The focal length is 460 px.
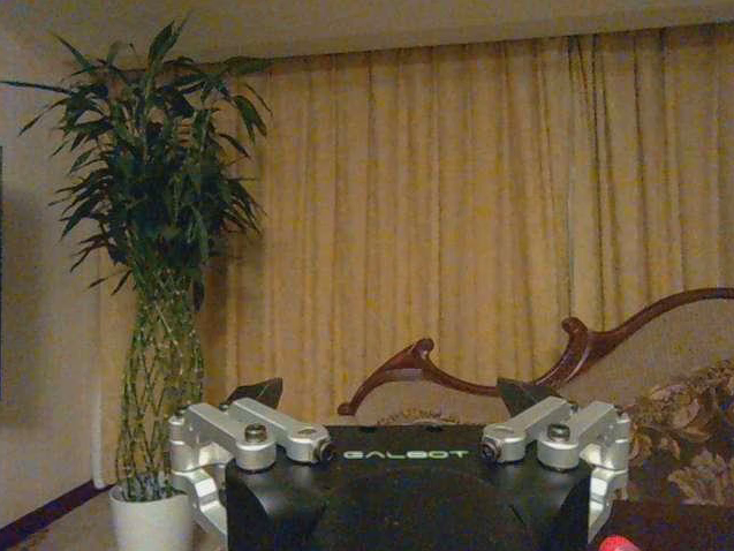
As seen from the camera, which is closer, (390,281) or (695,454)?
(695,454)

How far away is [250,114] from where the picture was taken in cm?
193.6

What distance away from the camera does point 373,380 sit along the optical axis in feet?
5.777

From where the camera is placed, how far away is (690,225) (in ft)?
7.055

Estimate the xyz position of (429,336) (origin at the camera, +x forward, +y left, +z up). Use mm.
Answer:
(2256, -310, -302)

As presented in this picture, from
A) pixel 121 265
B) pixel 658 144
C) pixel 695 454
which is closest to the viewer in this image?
pixel 695 454

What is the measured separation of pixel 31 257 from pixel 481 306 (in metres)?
2.160

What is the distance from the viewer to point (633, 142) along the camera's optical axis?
2.198m

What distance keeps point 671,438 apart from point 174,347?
5.732 ft

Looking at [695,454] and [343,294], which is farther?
[343,294]

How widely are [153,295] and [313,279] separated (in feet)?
2.759

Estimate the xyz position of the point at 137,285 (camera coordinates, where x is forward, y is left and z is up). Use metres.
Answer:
(1.748, 0.887, -0.038)

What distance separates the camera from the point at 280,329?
237.8 cm

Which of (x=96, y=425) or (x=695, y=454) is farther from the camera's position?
(x=96, y=425)

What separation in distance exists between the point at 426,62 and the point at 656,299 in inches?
63.50

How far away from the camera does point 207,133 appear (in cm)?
193.0

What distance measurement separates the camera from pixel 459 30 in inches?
85.57

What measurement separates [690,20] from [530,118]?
0.827 metres

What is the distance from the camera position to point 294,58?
2426mm

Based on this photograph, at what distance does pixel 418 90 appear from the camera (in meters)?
2.341

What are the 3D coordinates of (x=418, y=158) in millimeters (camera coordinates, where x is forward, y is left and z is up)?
(2319, -265, 597)

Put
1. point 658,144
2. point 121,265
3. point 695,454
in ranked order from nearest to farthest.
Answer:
1. point 695,454
2. point 658,144
3. point 121,265

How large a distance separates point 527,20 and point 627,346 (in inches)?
59.96
